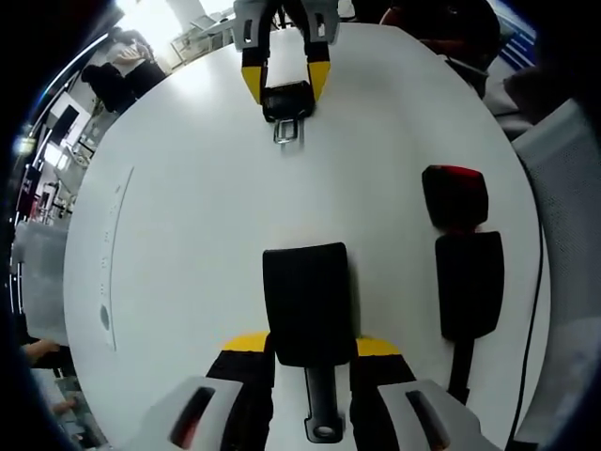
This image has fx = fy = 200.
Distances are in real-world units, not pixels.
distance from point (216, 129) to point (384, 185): 20 cm
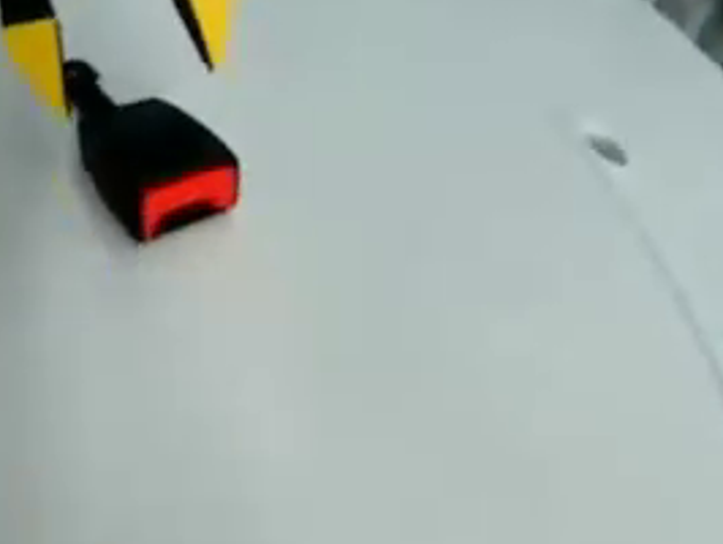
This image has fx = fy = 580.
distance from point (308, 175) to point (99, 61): 16 cm
